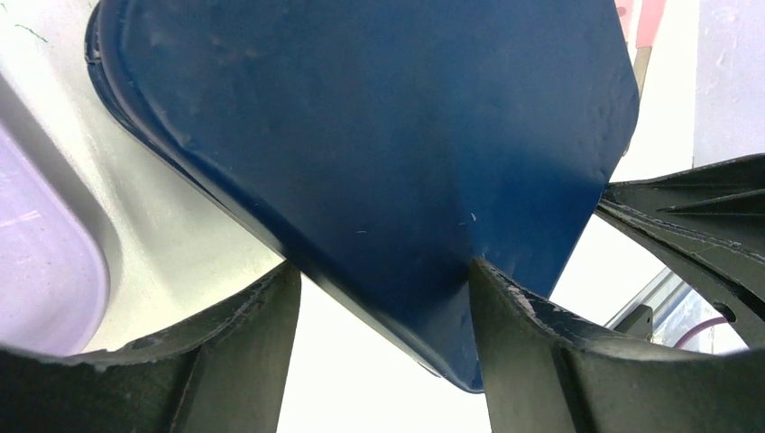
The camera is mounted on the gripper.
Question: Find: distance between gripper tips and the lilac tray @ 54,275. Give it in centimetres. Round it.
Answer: 11

